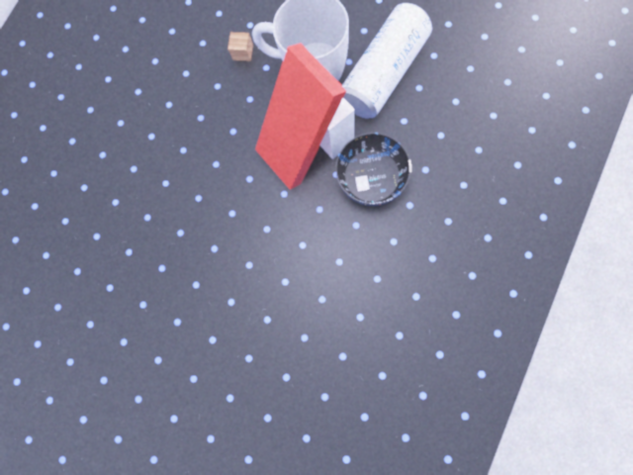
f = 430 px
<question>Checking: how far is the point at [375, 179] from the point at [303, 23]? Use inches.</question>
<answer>8</answer>
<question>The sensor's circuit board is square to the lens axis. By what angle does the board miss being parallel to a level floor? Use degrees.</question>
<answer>12</answer>
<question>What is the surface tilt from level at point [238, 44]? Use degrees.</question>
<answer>1</answer>
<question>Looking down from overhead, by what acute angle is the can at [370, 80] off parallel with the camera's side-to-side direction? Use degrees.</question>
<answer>57</answer>
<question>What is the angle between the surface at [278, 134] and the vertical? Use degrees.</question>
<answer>31</answer>
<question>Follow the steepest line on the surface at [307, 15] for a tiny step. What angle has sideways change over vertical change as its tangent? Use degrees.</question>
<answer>3</answer>
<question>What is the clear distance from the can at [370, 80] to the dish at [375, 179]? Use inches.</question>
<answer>1</answer>
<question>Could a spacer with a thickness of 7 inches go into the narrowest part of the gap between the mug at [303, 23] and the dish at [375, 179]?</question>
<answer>no</answer>
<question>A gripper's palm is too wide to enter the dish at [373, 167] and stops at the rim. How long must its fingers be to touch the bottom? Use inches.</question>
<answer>1</answer>
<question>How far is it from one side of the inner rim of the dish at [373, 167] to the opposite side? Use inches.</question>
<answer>3</answer>
